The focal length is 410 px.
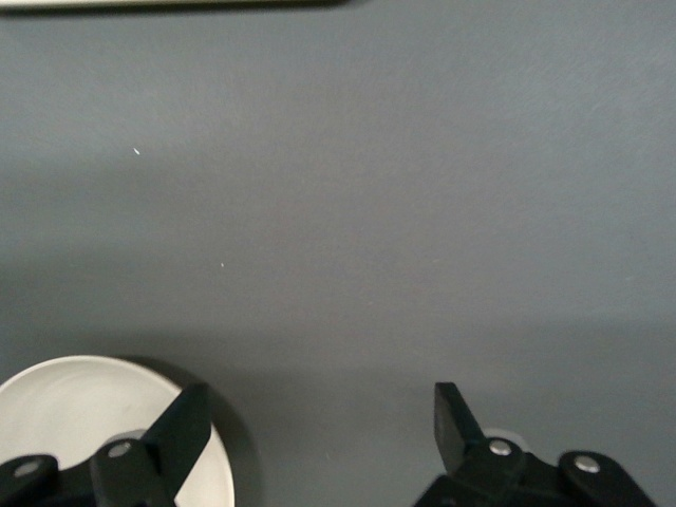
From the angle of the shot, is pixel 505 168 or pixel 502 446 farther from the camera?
pixel 505 168

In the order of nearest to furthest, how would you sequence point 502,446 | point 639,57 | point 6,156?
point 502,446, point 639,57, point 6,156

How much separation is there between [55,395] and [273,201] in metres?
0.215

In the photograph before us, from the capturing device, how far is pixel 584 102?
0.269 meters

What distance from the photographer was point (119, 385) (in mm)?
290

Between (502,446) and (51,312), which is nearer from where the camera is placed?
(502,446)

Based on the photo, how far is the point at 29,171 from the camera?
295 mm

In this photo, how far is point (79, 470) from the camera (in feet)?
0.355

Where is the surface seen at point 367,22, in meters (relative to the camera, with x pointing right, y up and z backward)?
(0.018, 0.156, -0.273)

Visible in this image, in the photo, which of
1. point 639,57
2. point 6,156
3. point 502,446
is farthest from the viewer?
point 6,156

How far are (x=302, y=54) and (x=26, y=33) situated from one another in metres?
0.197

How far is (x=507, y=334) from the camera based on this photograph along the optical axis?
285mm

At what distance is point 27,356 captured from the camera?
1.008 feet

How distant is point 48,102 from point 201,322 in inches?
7.55

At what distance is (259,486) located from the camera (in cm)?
30.6

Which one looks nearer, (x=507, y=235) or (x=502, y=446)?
(x=502, y=446)

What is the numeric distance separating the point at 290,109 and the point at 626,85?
22.3cm

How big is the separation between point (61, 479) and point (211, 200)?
209 mm

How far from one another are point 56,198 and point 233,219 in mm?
133

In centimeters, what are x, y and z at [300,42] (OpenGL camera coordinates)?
(-2.7, 14.4, -27.6)

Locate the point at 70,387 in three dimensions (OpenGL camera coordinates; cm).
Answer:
(-19.8, -9.7, -29.7)

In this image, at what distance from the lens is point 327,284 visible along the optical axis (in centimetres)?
28.9

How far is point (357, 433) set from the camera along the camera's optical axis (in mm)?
298
